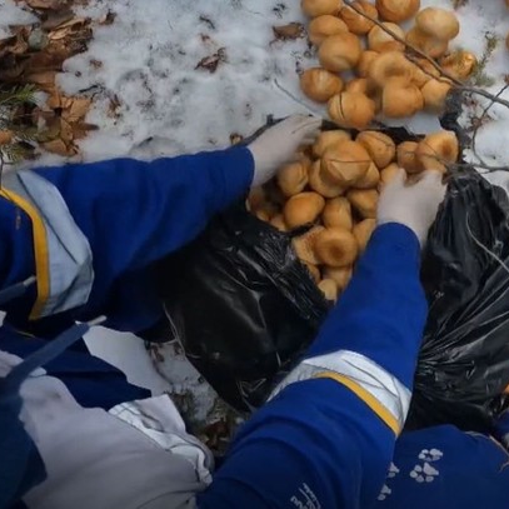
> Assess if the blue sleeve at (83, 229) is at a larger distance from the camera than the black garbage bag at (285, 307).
no
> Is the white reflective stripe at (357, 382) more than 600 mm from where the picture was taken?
yes
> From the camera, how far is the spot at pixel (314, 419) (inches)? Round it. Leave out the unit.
54
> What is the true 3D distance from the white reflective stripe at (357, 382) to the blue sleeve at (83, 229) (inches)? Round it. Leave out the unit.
17
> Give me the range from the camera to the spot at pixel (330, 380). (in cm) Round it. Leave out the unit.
142
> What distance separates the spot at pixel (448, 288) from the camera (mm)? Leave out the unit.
1784
